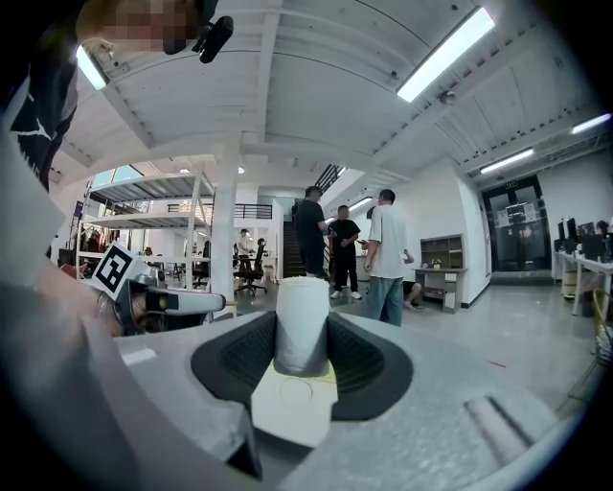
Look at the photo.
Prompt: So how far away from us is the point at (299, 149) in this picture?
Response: Somewhere near 2051 mm.

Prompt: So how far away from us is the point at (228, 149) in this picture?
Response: Somewhere near 1756 mm.

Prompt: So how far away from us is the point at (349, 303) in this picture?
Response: Somewhere near 2215 mm.

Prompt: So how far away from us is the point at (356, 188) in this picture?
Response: Somewhere near 3400 mm.

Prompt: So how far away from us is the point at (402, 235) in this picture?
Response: Somewhere near 1401 mm.

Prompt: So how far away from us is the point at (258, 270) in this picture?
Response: Somewhere near 2898 mm.

